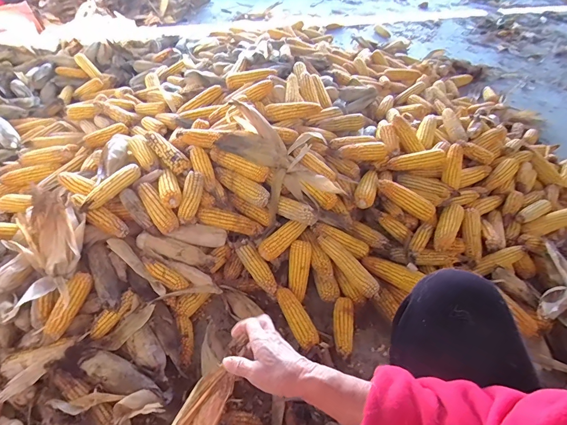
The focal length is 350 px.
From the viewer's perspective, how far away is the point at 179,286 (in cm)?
84.6

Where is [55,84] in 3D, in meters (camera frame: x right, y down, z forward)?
(-1.089, -0.611, 1.691)

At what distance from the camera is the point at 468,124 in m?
1.31

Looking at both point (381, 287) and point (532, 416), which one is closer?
point (532, 416)

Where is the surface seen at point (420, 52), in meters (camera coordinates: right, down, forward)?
(0.858, -1.005, 2.224)

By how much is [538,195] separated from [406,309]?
3.334 ft

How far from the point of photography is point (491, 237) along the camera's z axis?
3.272 ft

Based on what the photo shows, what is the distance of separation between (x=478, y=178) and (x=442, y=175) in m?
0.15

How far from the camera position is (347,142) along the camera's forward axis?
108.2 centimetres

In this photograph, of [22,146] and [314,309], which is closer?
[314,309]

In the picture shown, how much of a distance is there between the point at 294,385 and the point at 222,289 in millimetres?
532

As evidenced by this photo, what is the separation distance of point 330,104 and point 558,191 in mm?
866

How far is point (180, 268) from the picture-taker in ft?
2.89

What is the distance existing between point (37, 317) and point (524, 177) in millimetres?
1487

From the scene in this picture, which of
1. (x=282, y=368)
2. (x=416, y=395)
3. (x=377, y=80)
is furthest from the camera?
(x=377, y=80)

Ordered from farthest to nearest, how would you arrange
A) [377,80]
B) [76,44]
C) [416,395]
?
[76,44]
[377,80]
[416,395]

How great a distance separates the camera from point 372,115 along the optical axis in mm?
1422

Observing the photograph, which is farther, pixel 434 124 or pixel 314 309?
pixel 434 124

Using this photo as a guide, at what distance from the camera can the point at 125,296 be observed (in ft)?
2.75

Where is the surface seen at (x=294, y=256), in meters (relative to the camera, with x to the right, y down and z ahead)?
(0.028, 0.115, 0.936)

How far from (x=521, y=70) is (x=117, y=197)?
2.56 meters

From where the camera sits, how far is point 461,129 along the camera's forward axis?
1.28 metres

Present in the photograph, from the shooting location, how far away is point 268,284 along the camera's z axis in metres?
0.91
